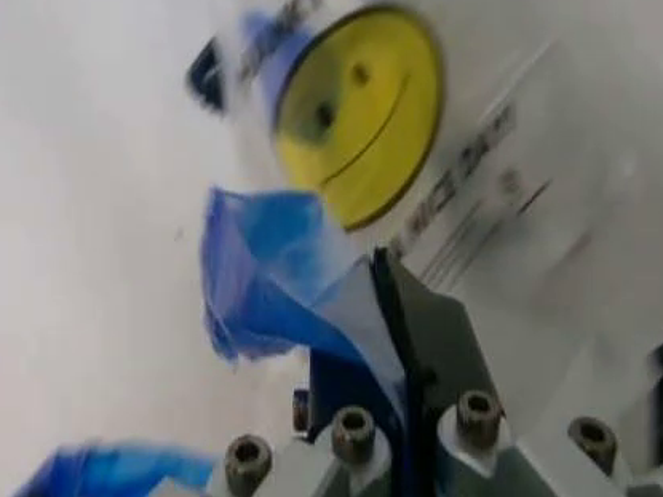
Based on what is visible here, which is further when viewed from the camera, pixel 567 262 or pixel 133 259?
pixel 133 259

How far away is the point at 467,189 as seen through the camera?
0.43 meters

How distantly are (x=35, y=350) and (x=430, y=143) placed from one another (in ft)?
1.76

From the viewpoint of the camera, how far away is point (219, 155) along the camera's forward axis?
51.6cm

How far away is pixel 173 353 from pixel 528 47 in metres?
0.45

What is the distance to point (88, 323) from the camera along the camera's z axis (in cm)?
61.9

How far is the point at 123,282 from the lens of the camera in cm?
58.9

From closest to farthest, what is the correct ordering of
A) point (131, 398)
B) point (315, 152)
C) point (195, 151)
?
point (315, 152) < point (195, 151) < point (131, 398)

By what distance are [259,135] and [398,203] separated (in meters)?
0.16

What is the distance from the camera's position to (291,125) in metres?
0.40

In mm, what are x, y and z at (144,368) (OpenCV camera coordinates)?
(-231, 111, 629)

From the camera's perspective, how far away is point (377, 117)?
41.3cm

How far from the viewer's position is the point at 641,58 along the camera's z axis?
0.42 m

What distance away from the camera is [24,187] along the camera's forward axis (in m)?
0.57

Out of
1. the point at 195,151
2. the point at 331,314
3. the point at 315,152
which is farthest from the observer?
the point at 195,151

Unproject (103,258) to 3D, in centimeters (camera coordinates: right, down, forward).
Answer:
(-26.0, 0.8, 58.2)

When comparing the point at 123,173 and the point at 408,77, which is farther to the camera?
the point at 123,173

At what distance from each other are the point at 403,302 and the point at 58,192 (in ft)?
1.79

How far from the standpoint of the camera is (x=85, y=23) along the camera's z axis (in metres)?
0.49

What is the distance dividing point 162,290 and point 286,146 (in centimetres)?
25.7

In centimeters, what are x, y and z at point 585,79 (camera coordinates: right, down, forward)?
(20.1, -10.0, 41.8)

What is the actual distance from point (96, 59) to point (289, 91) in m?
0.23
